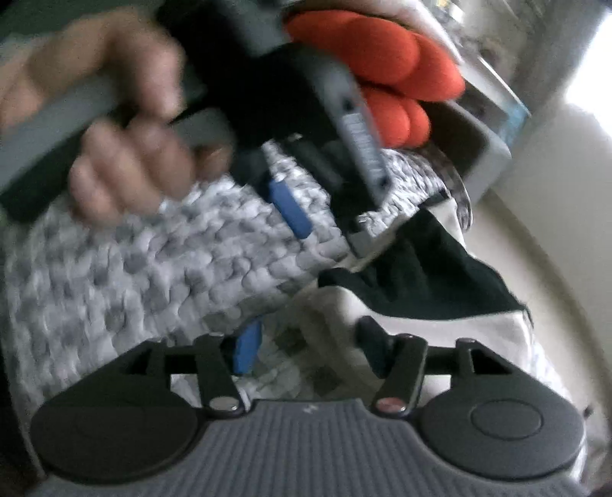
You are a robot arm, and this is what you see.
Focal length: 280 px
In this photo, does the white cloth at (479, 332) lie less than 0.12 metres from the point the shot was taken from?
nope
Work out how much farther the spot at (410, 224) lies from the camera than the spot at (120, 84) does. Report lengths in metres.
Estimated 0.153 metres.
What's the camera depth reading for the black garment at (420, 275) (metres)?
Roughly 0.210 metres from the viewpoint.
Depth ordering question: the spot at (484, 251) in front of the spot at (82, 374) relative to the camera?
nope
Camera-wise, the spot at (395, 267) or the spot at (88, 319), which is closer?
It looks like the spot at (88, 319) is nearer.
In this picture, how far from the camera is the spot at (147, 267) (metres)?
Estimated at 0.182 metres.
